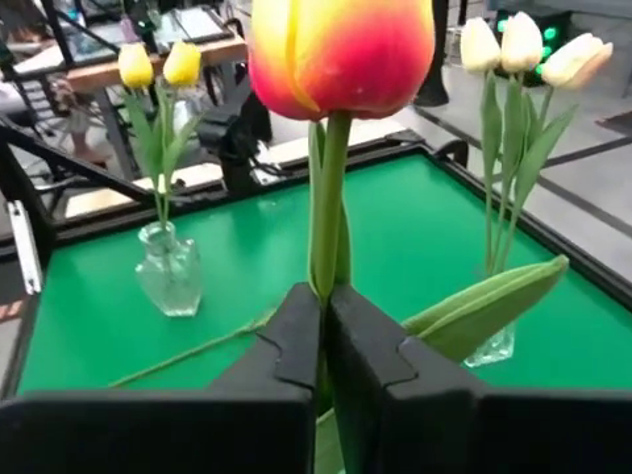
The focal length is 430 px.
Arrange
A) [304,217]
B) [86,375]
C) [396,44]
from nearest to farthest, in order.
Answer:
1. [396,44]
2. [86,375]
3. [304,217]

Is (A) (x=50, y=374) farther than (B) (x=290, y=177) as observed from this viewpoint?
No

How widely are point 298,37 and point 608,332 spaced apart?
0.552 meters

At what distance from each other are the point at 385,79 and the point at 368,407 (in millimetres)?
64

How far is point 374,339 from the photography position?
0.245 feet

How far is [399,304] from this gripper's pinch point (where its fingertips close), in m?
0.482

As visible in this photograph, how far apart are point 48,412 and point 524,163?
1.462 ft

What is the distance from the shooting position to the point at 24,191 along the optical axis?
0.668 metres

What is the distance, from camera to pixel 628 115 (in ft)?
9.896

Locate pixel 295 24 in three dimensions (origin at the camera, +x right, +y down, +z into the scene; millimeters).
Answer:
(-4, -45, 89)

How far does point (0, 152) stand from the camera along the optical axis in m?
0.619

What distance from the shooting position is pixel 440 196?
2.537 feet

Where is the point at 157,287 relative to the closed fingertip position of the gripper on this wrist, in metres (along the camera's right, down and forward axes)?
(-0.209, 0.049, 0.436)

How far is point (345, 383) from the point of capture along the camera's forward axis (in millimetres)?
82

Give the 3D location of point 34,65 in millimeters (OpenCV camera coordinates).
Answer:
(-1445, -885, 2049)

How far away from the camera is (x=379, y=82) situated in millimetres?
90

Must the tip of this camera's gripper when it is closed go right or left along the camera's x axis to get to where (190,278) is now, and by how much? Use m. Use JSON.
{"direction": "left", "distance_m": 0.169}

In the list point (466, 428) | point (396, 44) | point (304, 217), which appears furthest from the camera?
point (304, 217)

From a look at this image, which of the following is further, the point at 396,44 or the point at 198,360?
the point at 198,360

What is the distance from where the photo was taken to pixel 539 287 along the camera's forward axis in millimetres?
129

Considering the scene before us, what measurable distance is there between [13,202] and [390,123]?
31.30 inches

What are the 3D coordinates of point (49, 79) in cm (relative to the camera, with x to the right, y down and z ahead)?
(-138.0, -81.6, 207.3)

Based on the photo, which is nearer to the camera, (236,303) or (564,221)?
(236,303)

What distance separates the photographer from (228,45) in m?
2.105

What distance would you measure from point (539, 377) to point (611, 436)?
1.631 feet

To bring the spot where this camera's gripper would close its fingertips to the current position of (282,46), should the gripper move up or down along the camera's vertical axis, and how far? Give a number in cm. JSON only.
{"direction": "up", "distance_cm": 5.9}

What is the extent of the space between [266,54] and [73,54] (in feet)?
8.257
